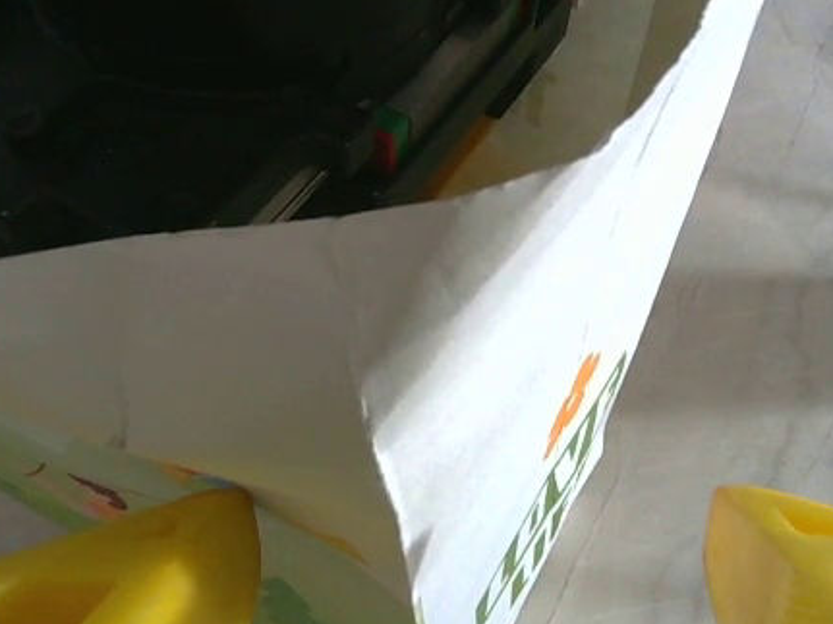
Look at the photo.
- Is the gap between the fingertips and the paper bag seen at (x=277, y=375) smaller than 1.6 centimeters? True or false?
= False
